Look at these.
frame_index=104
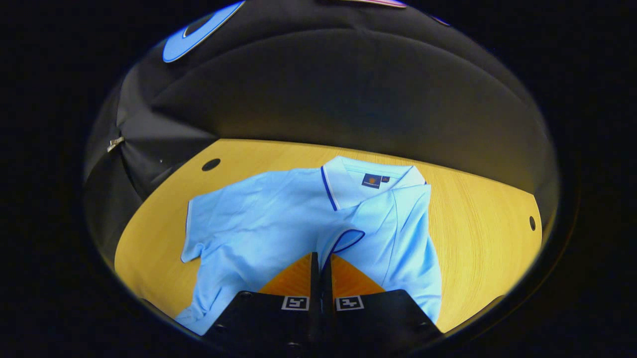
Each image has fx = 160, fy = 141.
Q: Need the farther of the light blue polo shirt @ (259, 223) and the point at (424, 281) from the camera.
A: The light blue polo shirt @ (259, 223).
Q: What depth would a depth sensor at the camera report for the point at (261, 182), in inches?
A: 10.0 in.
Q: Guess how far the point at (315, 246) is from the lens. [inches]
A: 6.6 in.
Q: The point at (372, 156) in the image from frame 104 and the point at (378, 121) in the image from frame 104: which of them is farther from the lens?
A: The point at (372, 156) in the image from frame 104.
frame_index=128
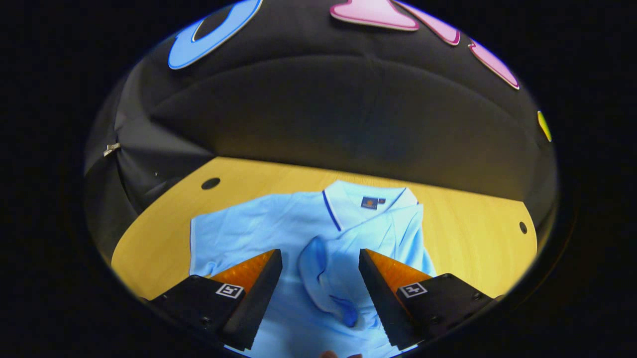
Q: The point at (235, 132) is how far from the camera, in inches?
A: 12.4 in.
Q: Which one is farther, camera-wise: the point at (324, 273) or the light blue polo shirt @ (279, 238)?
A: The light blue polo shirt @ (279, 238).
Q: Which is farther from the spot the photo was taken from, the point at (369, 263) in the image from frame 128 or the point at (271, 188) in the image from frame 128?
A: The point at (271, 188) in the image from frame 128.
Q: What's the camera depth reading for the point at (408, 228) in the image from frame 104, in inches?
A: 6.7 in.
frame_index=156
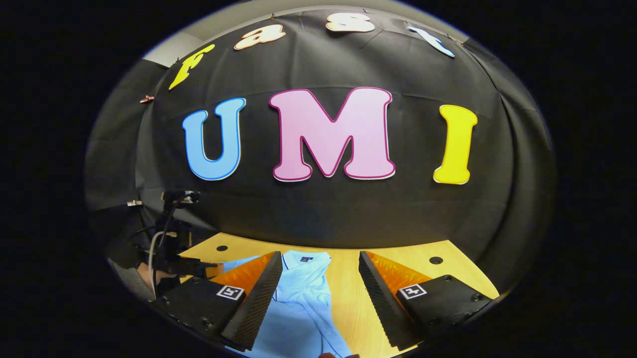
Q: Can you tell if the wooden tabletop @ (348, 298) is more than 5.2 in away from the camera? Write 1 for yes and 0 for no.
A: 1
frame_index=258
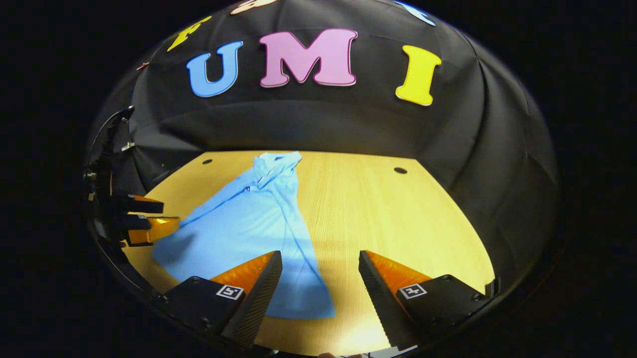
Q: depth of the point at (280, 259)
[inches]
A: 5.3 in.
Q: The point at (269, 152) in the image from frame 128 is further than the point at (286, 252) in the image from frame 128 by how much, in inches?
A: 6.4 in.
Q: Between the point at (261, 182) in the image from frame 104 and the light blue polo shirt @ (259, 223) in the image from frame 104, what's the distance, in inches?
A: 3.5 in.
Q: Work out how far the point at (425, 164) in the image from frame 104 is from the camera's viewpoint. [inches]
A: 10.5 in.
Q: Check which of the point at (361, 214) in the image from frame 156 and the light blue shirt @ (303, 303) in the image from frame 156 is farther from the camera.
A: The point at (361, 214) in the image from frame 156.
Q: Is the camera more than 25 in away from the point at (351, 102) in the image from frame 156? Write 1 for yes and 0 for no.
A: 0
